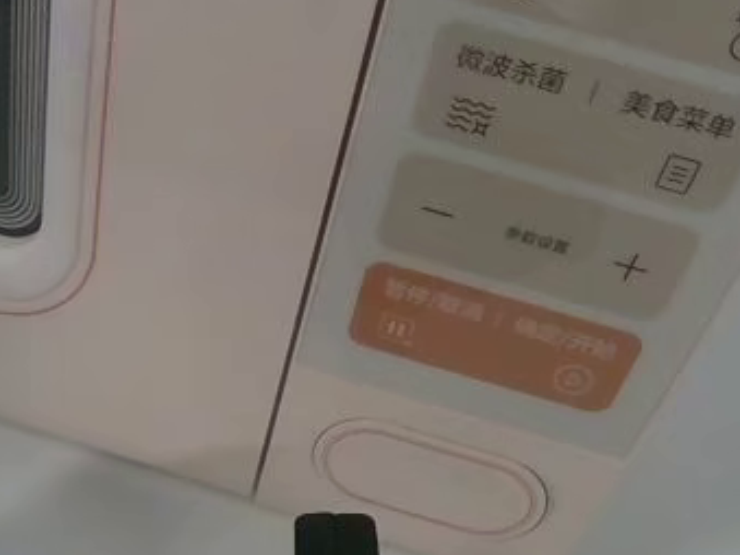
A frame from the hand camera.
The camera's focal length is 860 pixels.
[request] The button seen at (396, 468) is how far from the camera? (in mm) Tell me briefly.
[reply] 210 millimeters from the camera.
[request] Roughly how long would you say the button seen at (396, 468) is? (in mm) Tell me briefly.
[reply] 58 millimeters end to end.
